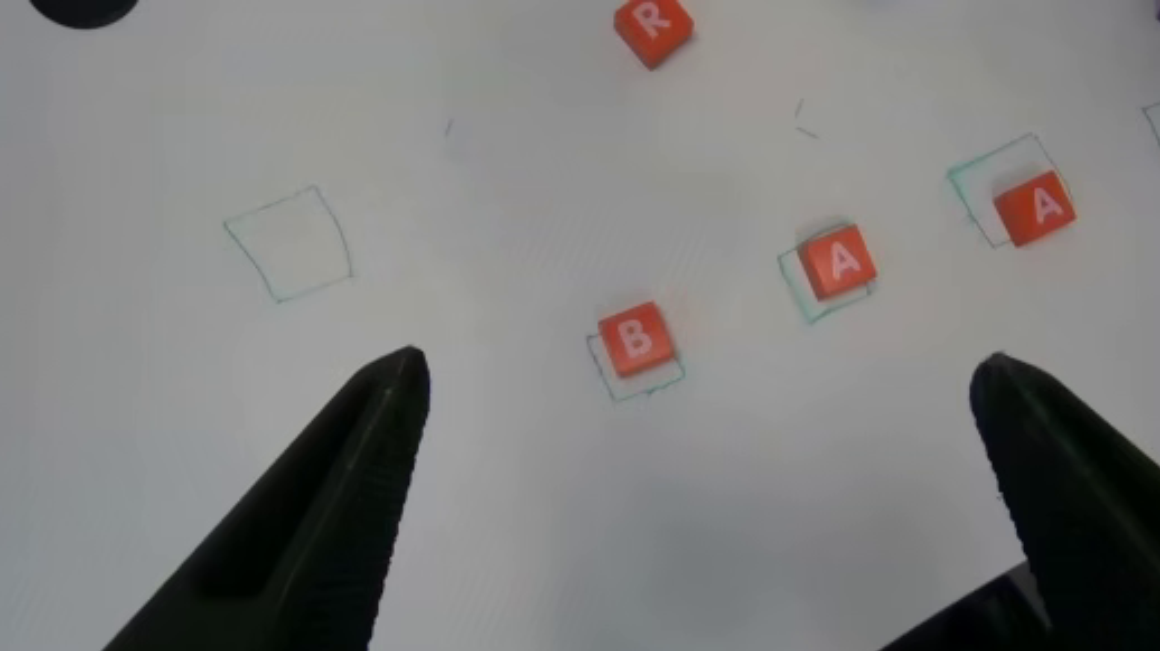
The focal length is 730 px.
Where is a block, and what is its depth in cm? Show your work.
Location: (1037, 211)
Endpoints: (1023, 186), (1047, 234)
Span in pixels = sqrt((1047 - 1023)^2 + (234 - 186)^2) = 54 px
Actual span ≈ 2.8 cm
Distance from the camera = focal length * actual span / span in pixels = 730 * 2.8 / 54 = 37.9 cm
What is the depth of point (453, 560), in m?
0.362
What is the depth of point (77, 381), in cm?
35.2
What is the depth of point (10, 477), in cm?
34.8
